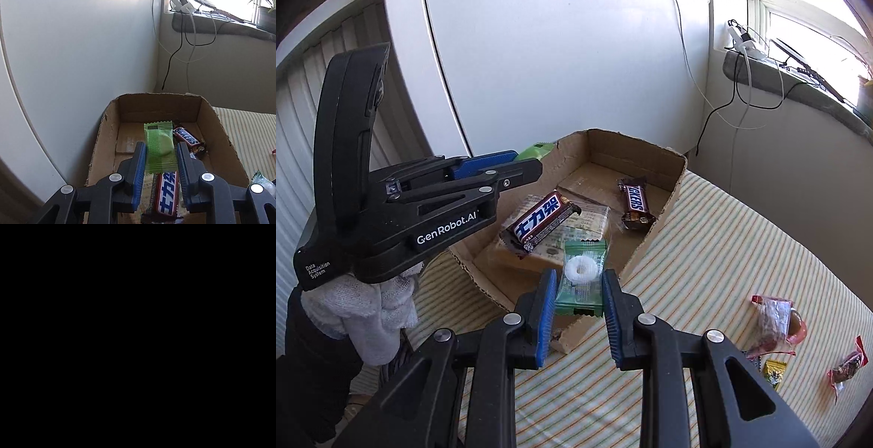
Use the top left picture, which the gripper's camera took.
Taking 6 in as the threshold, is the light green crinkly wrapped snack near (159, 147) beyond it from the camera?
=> nope
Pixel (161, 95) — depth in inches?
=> Pixel (161, 95) is at a depth of 11.2 in.
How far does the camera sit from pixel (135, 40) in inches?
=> The distance from the camera to pixel (135, 40) comes out to 13.4 in.
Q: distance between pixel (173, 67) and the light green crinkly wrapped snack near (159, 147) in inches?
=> Pixel (173, 67) and the light green crinkly wrapped snack near (159, 147) sit about 22.0 in from each other.
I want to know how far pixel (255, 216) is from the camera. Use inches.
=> Seen from the camera, pixel (255, 216) lies at a depth of 1.7 in.
